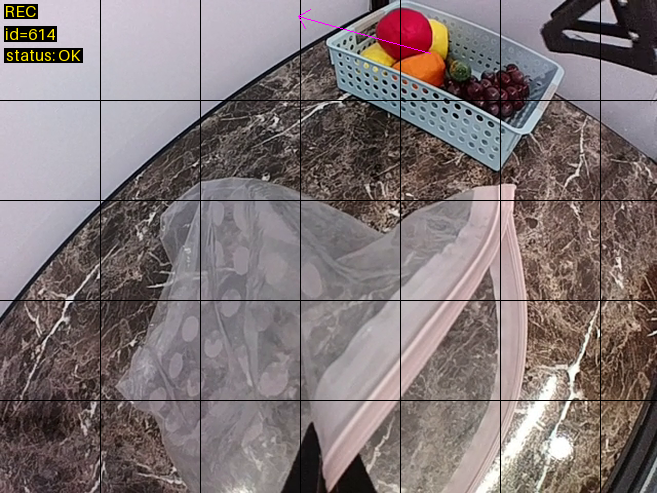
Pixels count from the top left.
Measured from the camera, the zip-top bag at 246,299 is 35.9 cm away.
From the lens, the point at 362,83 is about 44.9 cm away.
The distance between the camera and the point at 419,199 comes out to 39.6 cm.
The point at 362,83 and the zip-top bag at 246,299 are 32.4 cm apart.
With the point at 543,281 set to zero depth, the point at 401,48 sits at 8.4 cm.
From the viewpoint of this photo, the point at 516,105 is 40.8 cm away.
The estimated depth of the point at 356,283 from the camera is 35.8 cm.
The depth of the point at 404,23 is 39.6 cm.
